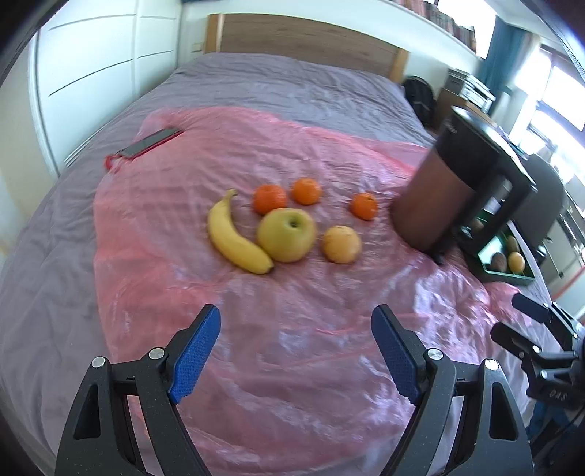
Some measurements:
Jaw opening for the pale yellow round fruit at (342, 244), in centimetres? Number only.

5.6

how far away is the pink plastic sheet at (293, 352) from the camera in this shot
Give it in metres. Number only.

0.199

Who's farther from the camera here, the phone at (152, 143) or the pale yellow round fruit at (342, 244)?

phone

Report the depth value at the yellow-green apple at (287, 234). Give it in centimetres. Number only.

25.5

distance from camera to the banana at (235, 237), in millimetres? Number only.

263

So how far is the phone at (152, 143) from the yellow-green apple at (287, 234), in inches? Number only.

16.5

